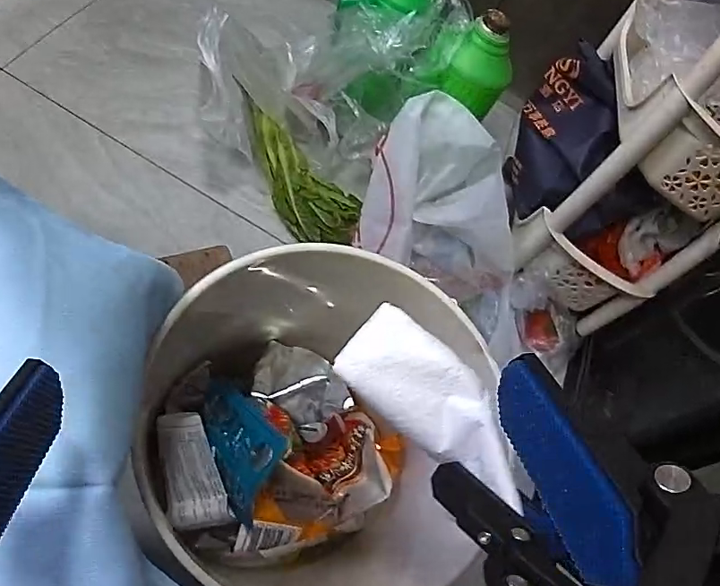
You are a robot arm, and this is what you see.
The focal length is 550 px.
[request] Is the surface at (323, 246) farther from the camera than the surface at (512, 372), or is it the other way around?
[reply] the surface at (323, 246)
[request] how far away is the surface at (450, 565) from the camera in this shot
Answer in cm.
[reply] roughly 25.2 centimetres
[request] How far from the camera would you say the surface at (398, 315) is? Answer in cm.
[reply] roughly 22.5 centimetres
[request] farther from camera: the surface at (707, 133) or the surface at (215, 225)?
[reply] the surface at (215, 225)
[request] What's the distance to the surface at (235, 56) from the camera position? Answer in cm.
[reply] roughly 71.0 centimetres
[request] What distance separates the surface at (450, 565) from the surface at (323, 246)? Answer in cm.
[reply] roughly 18.0 centimetres
